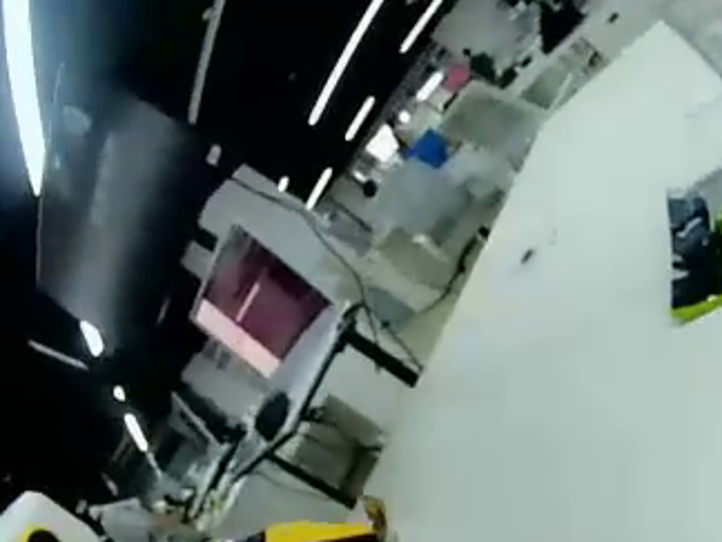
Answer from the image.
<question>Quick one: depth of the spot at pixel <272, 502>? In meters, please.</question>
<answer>1.66 m.</answer>
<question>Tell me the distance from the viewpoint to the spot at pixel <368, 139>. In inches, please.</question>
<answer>224 in.</answer>
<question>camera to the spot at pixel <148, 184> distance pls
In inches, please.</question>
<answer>28 in.</answer>
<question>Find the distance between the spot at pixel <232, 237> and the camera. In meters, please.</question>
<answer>0.77 m.</answer>
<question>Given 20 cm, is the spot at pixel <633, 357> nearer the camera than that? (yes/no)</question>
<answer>No.</answer>
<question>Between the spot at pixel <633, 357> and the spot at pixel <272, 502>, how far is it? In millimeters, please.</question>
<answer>1711 mm.</answer>
